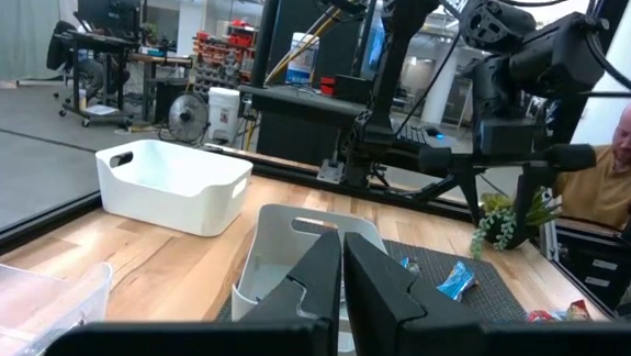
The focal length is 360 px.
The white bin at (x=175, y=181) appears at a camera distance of 76.9 centimeters.
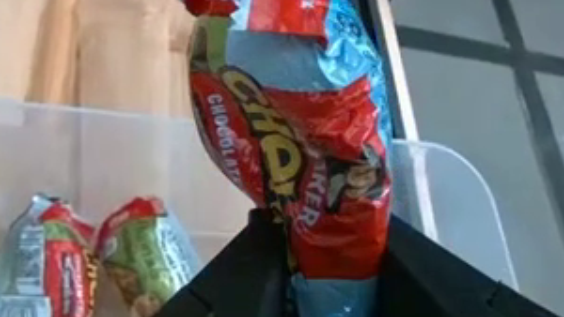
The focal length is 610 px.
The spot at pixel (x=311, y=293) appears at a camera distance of 9.2 centimeters.
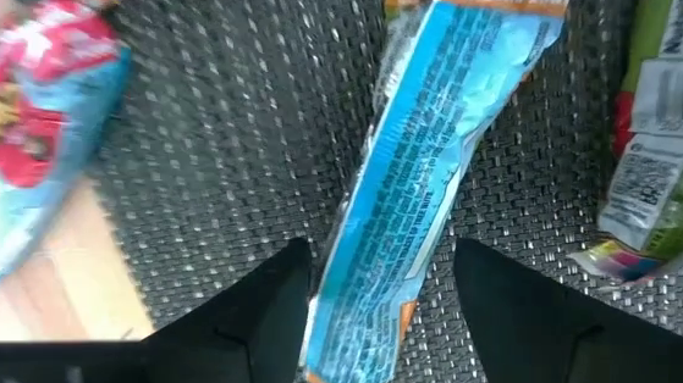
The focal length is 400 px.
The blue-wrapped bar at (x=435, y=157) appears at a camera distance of 8.4 centimeters.
